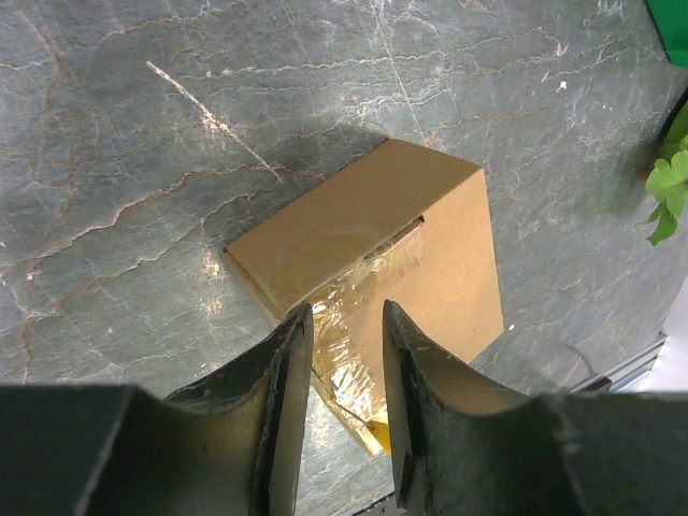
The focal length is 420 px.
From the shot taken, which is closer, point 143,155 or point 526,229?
point 143,155

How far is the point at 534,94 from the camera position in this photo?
0.266m

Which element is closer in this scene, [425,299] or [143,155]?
[143,155]

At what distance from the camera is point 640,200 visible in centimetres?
42.9

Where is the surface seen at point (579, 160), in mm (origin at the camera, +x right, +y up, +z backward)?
(181, 77, -330)

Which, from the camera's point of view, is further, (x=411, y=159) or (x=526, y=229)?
(x=526, y=229)

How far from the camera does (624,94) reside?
1.074 ft

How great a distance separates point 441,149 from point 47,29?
18.3cm

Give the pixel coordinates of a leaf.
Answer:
(673, 194)

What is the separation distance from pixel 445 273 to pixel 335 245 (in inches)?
2.13

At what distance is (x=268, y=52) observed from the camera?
0.542 ft

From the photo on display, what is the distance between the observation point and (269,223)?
0.191m

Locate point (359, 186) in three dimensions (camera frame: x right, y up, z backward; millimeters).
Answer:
(4, 32, -189)

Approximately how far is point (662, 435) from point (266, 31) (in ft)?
0.571

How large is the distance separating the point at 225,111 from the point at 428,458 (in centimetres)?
14.8

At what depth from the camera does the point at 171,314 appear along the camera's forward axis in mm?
187

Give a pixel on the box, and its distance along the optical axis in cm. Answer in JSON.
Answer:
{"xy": [367, 226], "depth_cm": 16.5}

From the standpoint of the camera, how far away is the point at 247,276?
17.2 centimetres

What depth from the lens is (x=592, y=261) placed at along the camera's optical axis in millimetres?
422
